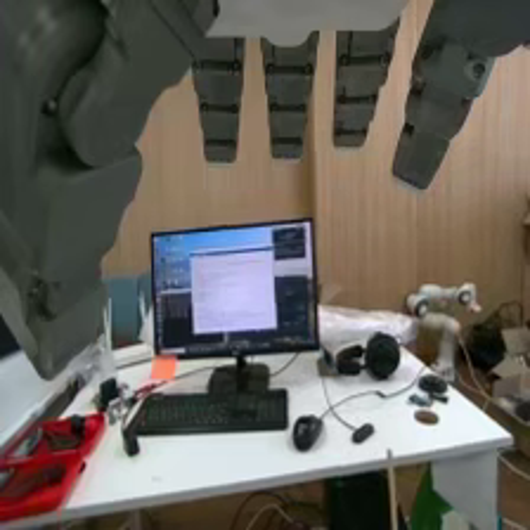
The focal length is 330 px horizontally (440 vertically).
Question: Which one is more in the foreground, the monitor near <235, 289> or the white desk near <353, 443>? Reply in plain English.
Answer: Of the white desk near <353, 443> and the monitor near <235, 289>, the one nearer the lens is the white desk.

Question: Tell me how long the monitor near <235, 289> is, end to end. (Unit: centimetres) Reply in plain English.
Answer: A ruler laid along the monitor near <235, 289> would read about 52.7 centimetres.

